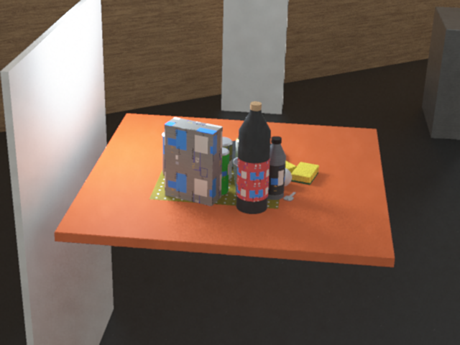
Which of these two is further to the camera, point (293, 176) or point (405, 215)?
point (405, 215)

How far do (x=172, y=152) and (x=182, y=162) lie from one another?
0.136 ft

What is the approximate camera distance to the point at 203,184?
2.32 metres

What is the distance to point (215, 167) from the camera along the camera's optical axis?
230.4 centimetres

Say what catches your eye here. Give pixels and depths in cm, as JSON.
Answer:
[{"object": "sponge", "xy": [305, 173], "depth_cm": 248.7}]

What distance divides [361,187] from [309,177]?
0.524ft

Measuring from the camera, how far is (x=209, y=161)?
2.28 metres

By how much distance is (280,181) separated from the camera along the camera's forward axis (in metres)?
2.36

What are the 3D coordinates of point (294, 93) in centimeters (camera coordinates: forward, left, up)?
(572.5, -44.4, 54.3)

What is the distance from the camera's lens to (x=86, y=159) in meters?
2.77

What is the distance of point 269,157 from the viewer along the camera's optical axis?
233.6 cm

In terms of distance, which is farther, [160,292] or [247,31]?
[247,31]

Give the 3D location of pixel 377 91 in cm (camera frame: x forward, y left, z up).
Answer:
(580.9, -103.5, 56.6)

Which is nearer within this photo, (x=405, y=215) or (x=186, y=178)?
(x=186, y=178)

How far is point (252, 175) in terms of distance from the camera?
7.383ft

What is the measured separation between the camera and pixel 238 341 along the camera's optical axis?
317.7cm

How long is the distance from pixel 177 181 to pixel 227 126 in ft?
1.90

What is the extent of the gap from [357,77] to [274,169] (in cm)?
388.9
